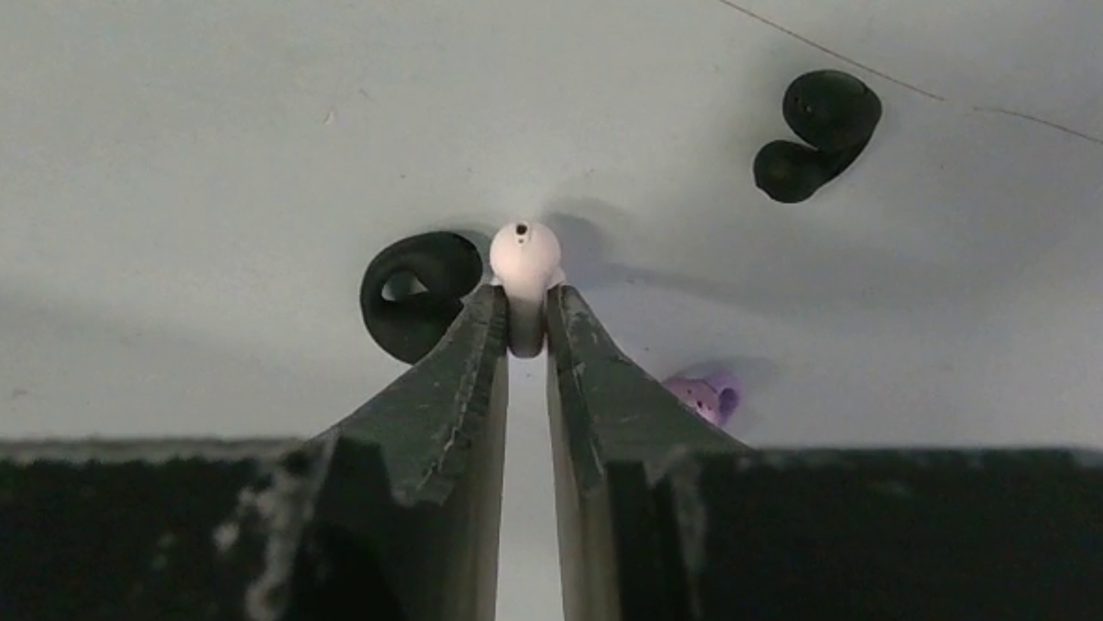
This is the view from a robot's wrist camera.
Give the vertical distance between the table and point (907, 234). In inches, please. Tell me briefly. Its height is 0.0 inches.
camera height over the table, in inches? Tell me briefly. The camera is at 5.0 inches.
